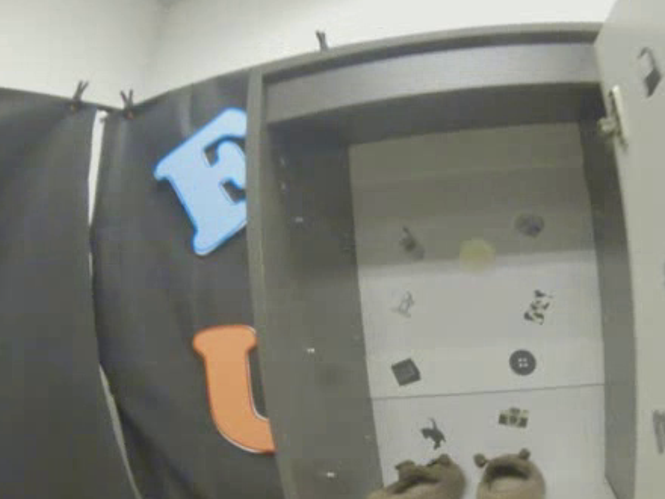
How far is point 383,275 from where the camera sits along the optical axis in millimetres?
716

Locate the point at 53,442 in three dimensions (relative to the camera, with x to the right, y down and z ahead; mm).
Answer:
(-651, 420, 903)

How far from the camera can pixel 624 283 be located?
1.544 ft

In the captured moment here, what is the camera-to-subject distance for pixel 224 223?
1.078 meters

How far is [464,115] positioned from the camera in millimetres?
590

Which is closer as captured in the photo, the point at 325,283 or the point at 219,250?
the point at 325,283

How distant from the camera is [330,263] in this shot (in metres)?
0.629

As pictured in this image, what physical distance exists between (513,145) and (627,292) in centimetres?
32.9

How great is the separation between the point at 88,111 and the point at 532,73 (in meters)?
1.218

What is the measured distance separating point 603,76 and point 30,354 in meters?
1.150

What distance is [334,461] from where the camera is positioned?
52.1 centimetres

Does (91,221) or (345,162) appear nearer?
(345,162)

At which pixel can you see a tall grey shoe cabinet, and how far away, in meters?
(295, 306), 0.522 meters

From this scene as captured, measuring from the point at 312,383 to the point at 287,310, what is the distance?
0.318ft

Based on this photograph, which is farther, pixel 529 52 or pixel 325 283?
pixel 325 283

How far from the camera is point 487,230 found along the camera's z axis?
0.677 metres

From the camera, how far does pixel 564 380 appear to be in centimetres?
59.6

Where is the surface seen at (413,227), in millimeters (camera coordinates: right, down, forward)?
(115, -38, 715)
